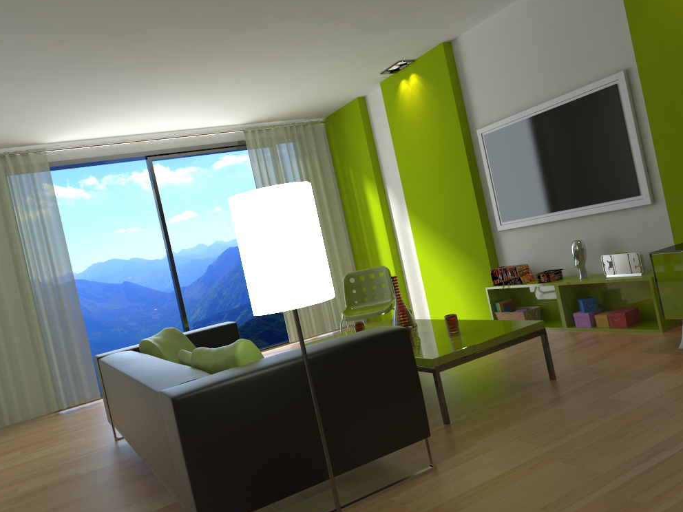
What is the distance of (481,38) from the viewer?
528cm

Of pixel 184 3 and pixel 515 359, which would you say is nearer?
pixel 184 3

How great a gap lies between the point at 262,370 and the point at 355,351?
1.29ft

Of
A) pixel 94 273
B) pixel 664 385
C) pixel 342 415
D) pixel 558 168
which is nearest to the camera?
pixel 342 415

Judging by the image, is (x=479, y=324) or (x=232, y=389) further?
(x=479, y=324)

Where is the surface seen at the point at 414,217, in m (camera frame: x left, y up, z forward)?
(-0.78, 0.41, 6.47)

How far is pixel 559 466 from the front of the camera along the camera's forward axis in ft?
7.71

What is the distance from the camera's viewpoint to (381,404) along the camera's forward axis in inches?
97.2

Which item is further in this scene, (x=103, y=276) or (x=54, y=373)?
(x=103, y=276)

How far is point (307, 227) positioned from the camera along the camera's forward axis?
6.46ft

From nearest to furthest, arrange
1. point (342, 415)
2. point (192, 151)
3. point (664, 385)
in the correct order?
point (342, 415), point (664, 385), point (192, 151)

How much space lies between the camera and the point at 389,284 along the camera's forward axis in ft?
18.1

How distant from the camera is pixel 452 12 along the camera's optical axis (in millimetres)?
4843

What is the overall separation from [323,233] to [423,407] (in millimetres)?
5031

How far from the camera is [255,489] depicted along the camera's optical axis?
2.20 metres

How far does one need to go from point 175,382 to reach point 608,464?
5.51ft

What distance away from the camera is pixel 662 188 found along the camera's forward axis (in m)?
4.12

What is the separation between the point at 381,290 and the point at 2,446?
342 cm

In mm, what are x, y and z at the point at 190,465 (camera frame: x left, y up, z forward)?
(518, -719, 2099)

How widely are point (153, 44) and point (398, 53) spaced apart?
7.73ft

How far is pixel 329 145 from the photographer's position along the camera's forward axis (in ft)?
25.5

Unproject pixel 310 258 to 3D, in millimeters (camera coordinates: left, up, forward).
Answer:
(98, -8, 1958)

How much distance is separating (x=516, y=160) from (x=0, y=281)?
4.89 m
